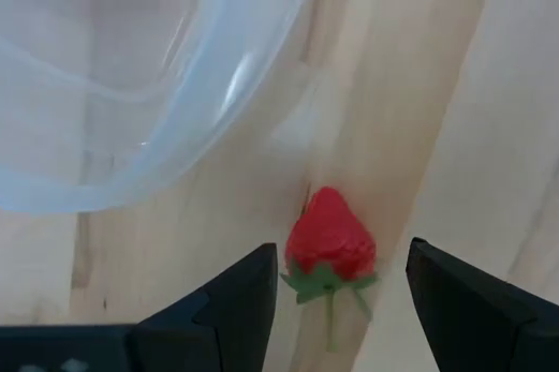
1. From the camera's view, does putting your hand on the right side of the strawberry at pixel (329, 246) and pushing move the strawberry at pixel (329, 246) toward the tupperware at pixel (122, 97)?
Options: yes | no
yes
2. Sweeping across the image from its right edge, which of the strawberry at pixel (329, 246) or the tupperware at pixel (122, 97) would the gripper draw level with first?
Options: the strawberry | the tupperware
the strawberry
